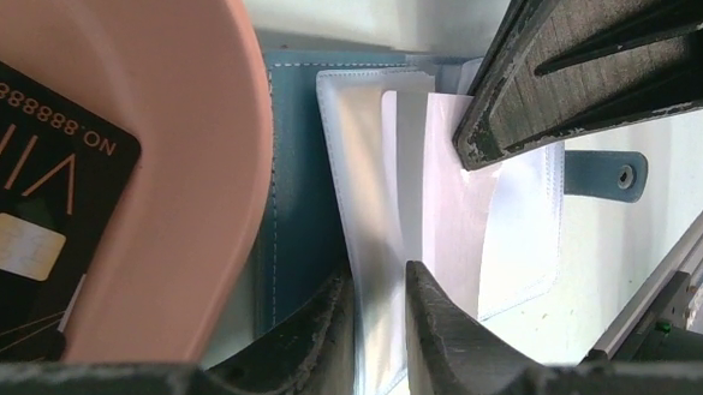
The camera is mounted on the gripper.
How much lateral travel brings the tool tip in line with the black VIP credit card?
Options: left: 2.4 in | right: 2.4 in

left: 2.4 in

I'm aiming for the pink oval tray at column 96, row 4: left or right from here?
Options: right | left

left

